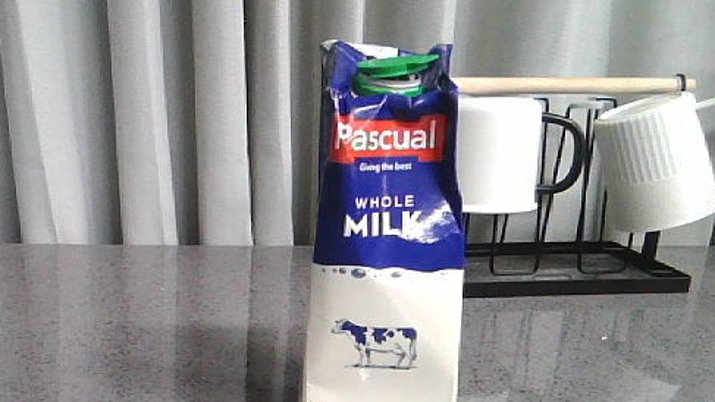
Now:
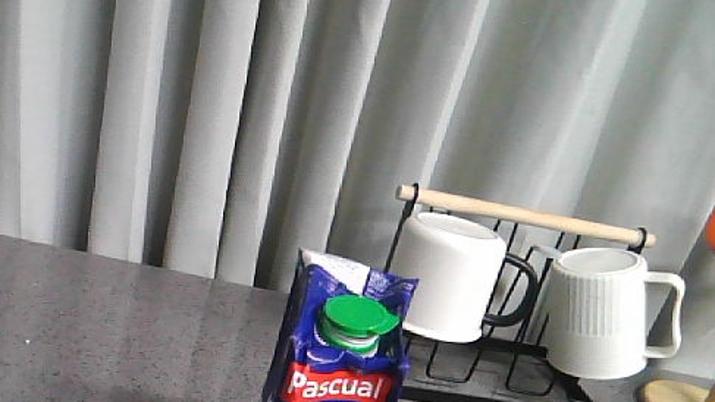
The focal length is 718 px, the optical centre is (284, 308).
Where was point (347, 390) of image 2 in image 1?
[399, 144]
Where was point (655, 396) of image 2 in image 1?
out of view
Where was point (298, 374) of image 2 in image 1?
[343, 126]
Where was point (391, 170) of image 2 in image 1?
hidden
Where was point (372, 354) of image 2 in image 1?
[418, 93]
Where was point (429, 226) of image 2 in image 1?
hidden
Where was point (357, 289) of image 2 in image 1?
[389, 58]
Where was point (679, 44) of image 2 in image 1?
out of view
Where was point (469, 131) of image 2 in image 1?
[476, 39]
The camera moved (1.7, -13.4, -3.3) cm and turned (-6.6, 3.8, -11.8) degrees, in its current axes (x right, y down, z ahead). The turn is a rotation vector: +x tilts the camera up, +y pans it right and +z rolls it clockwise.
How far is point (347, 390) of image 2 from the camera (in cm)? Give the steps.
Same point in image 1: (399, 144)
Lens distortion: small
Without the rotation = (399, 144) rotated by (6.6, -3.8, 11.8) degrees = (394, 80)
Disparity in y = 80 - 390 = -310 px
Pixels from centre = 80 - 308 = -228 px
Depth = (focal length * move down - pixels from centre * move ahead) / disparity = (718 * (-13.4) - (-228) * (-3.3)) / (-310) = (-9621.2 - 752.4) / (-310) = -10373.6 / (-310) = 33.5 cm
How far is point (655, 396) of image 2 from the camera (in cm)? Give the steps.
Same point in image 1: out of view, so can't triangulate
Estimated depth ≈ 74.8 cm
